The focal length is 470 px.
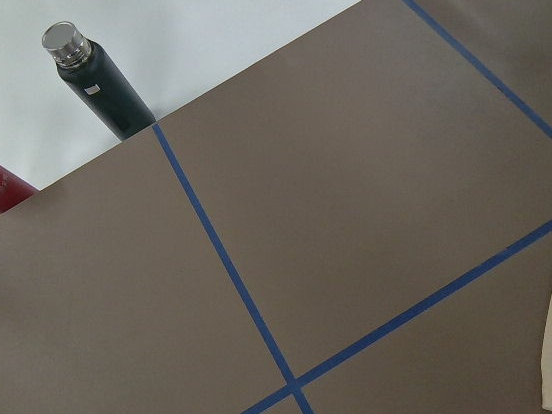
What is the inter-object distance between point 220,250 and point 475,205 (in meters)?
0.300

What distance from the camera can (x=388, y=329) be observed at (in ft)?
1.629

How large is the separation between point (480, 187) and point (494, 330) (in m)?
0.159

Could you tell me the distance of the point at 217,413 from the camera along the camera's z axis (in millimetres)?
494

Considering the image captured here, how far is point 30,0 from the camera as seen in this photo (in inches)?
38.71

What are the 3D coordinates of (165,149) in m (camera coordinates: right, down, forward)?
(-0.152, -0.079, 0.637)

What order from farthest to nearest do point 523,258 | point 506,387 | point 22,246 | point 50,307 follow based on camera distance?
point 22,246 → point 50,307 → point 523,258 → point 506,387

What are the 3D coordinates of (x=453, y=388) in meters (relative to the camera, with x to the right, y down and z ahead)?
(0.174, 0.179, 0.465)

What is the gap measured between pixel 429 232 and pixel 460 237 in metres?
0.033

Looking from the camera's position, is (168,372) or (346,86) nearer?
(168,372)

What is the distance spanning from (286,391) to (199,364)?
101 millimetres

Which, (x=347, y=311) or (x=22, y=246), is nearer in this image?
(x=347, y=311)

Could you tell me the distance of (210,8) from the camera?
871mm

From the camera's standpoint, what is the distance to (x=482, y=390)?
1.507ft

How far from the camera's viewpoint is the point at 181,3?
0.891m

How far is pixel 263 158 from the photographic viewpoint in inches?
23.79

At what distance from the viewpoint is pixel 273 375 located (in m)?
0.499

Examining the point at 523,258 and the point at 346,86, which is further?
the point at 346,86

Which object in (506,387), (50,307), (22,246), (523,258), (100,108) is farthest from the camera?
(100,108)

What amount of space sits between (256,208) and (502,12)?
42.1 cm

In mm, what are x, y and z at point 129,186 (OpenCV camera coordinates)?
(-198, -28, 624)

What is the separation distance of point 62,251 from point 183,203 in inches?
6.79

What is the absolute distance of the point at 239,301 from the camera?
537 mm
